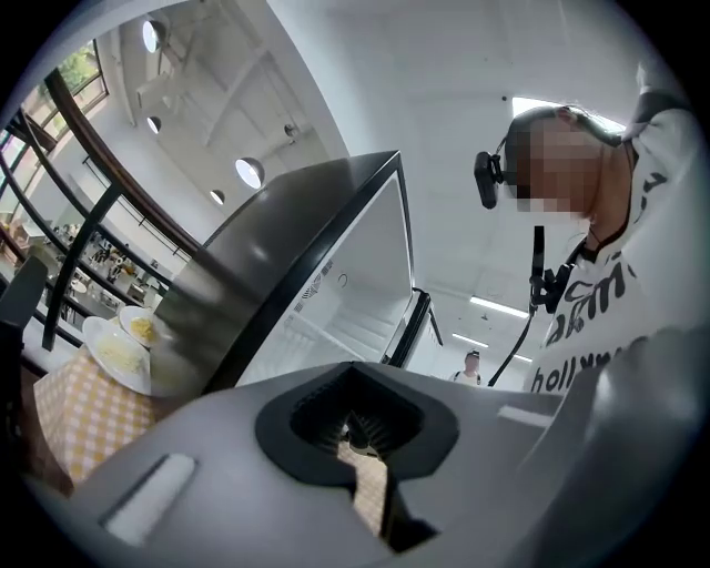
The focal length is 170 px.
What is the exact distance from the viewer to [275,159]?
9.165 ft

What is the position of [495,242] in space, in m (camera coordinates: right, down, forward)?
(2.462, -0.701, 2.373)

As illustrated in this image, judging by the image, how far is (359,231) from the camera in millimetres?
338

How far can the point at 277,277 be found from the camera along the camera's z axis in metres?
0.12

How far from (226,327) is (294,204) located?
156 millimetres

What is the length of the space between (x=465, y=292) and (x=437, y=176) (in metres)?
2.86

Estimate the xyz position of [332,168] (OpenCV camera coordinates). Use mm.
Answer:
(-34, -179, 231)

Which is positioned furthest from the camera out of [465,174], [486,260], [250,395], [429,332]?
[486,260]

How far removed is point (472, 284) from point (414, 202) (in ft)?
8.06

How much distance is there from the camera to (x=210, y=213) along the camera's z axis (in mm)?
3526

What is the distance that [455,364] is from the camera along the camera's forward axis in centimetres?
495.3

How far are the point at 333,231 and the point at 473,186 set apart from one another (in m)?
2.86

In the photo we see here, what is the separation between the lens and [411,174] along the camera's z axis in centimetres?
200.7

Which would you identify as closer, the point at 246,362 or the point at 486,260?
the point at 246,362

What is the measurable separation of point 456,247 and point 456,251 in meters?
0.09

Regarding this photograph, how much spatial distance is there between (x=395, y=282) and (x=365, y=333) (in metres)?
0.16

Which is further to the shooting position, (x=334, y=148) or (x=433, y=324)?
(x=334, y=148)

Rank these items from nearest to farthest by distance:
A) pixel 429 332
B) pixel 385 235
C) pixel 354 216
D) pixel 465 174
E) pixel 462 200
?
pixel 354 216, pixel 385 235, pixel 429 332, pixel 465 174, pixel 462 200

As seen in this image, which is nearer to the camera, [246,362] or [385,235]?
[246,362]

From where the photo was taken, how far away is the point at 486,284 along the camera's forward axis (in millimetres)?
3137

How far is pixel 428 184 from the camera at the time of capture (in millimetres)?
2294

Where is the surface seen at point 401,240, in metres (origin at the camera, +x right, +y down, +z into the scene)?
(0.091, -0.082, 0.313)

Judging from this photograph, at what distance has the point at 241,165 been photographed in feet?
5.56
